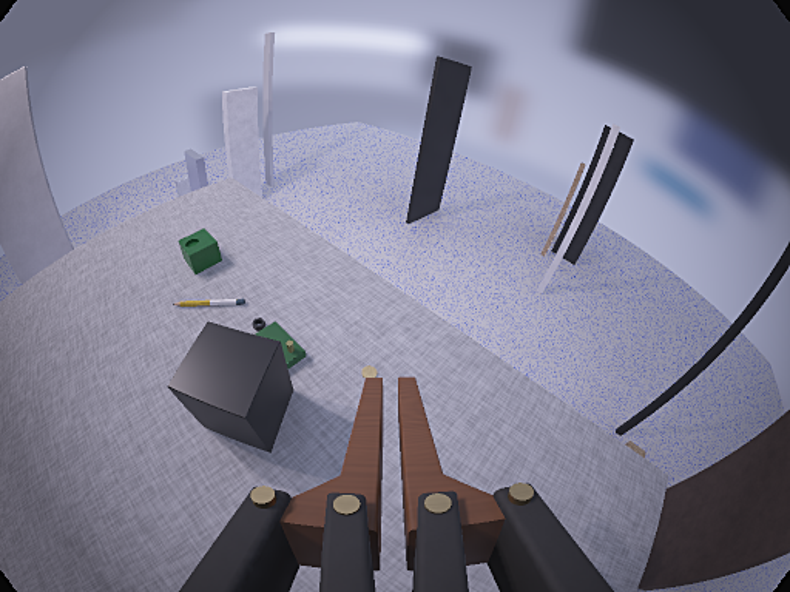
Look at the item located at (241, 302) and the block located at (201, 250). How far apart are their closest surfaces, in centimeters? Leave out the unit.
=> 6.9
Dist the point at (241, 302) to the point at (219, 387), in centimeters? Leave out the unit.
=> 21.0
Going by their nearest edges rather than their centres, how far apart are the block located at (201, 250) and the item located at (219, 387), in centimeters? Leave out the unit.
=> 21.7
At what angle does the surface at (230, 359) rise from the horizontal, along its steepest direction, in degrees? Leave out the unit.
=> 0
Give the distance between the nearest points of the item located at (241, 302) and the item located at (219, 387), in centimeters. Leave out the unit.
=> 11.2
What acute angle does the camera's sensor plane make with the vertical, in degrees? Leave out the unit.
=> 43
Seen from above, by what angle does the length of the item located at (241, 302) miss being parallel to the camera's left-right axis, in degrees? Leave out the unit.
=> 11
